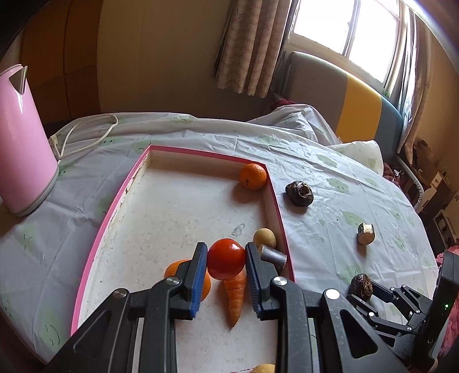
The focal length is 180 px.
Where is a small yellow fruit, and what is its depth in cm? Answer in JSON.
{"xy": [264, 237], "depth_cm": 18.3}
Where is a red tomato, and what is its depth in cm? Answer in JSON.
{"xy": [226, 259], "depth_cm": 11.2}
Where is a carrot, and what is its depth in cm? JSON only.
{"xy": [236, 298], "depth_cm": 14.0}
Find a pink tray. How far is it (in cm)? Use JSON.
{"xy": [113, 207], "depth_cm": 16.3}
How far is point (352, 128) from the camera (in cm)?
88.6
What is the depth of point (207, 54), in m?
0.851
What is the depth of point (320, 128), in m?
0.693
